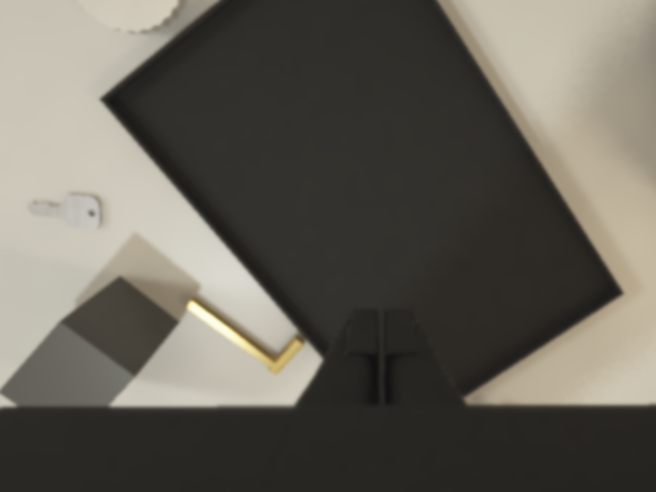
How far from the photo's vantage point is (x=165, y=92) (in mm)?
305

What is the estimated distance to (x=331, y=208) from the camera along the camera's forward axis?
315 mm

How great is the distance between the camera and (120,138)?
317 mm

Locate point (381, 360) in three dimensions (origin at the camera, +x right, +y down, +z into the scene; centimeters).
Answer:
(3.3, 6.9, 33.8)

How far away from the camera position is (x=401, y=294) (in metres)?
0.325

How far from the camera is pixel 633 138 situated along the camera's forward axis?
0.962ft

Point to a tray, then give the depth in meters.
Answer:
(365, 160), 0.306 meters

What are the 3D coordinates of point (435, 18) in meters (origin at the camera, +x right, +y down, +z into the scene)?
(0.055, -0.115, 0.284)

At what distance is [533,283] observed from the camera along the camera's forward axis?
0.317 meters

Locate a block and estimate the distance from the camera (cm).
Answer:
(92, 351), 27.9 cm

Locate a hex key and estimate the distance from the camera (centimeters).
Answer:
(245,340), 33.7 centimeters

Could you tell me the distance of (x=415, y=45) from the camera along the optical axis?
288 mm

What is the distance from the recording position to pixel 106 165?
1.055 feet

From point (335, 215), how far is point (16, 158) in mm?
170
